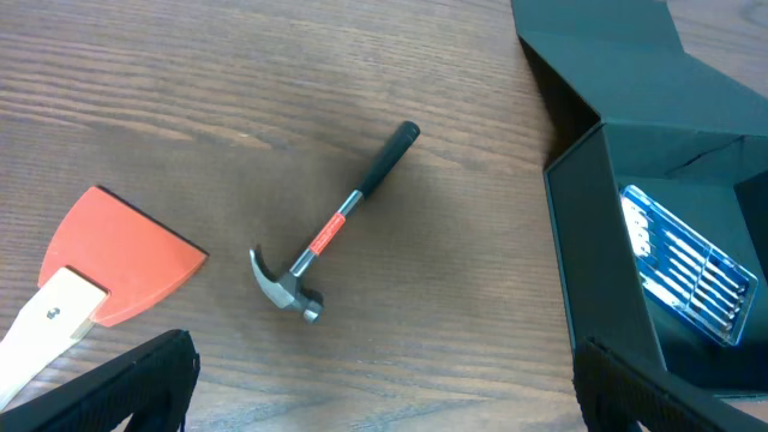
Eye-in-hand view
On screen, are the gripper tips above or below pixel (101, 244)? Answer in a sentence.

The gripper tips appear below pixel (101, 244) in the 2D image.

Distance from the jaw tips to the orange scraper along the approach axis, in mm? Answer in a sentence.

In the pointing direction, the distance still to close between the jaws and the orange scraper is 146 mm.

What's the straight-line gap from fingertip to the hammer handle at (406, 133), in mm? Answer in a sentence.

The hammer handle at (406, 133) is located 259 mm from the end effector's fingertips.

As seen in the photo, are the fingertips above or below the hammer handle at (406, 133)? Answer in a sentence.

The fingertips appear below the hammer handle at (406, 133) in the photo.

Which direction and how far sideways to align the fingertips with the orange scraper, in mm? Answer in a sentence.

The side-to-side move that centers the gripper on the orange scraper is 179 mm left.

